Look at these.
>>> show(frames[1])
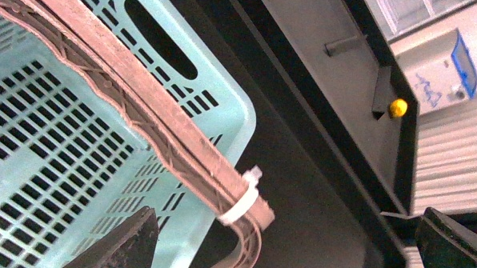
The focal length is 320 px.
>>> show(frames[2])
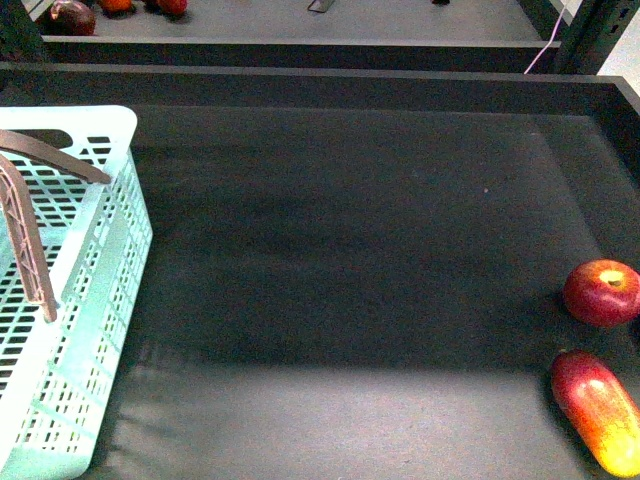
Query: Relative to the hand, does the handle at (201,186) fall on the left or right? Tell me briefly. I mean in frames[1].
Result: Going by the photo, left.
